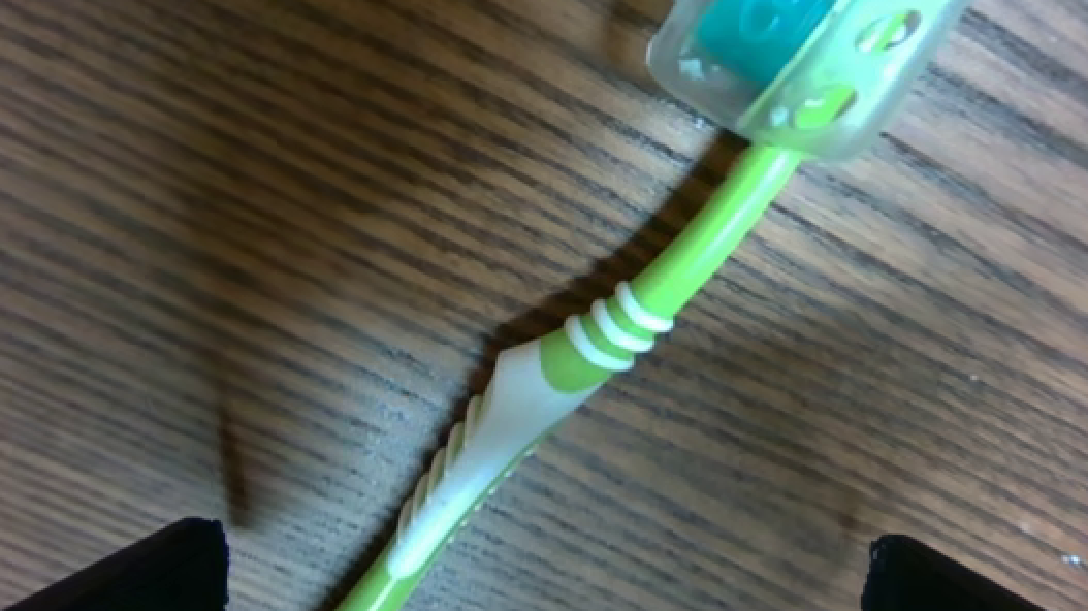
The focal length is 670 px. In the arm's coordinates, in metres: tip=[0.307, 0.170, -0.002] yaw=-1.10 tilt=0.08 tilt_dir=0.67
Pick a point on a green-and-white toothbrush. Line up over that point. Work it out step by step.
Green-and-white toothbrush: pixel (800, 38)
Spot straight below the gripper: (537, 528)
Error right in the image ≈ 0.024 m
Error up in the image ≈ 0.069 m
Image right, in the arm's axes = (cos(yaw), sin(yaw)) = (cos(-1.10), sin(-1.10)) = (0.454, -0.891)
Image up, in the arm's axes = (-sin(yaw), cos(yaw)) = (0.891, 0.454)
Move = error right · image right + error up · image up = 0.024 · (0.454, -0.891) + 0.069 · (0.891, 0.454) = (0.072, 0.010) m
New position = tip + move = (0.307, 0.170) + (0.072, 0.010) = (0.379, 0.180) m
Distance to move = √(0.072² + 0.010²) = 0.073 m
Lined up to begin with (within 0.02 m)? 0.073 ≥ 0.02, so no
